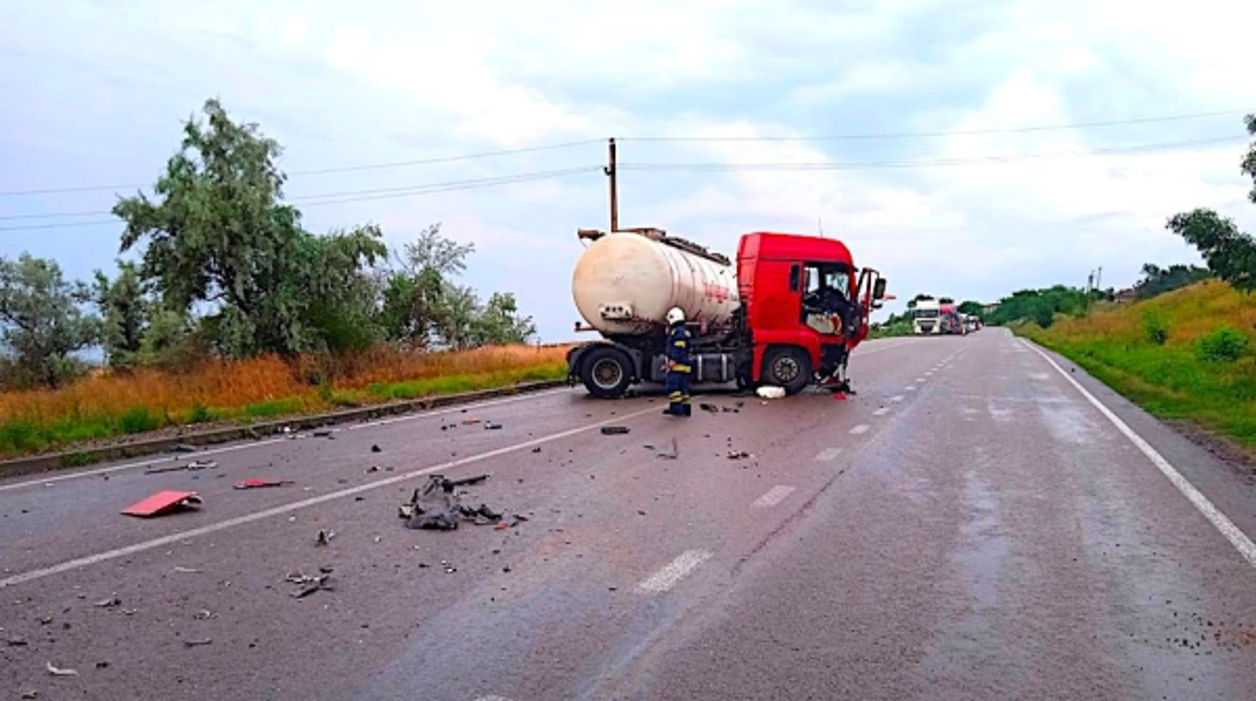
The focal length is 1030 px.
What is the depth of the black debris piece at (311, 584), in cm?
594.5
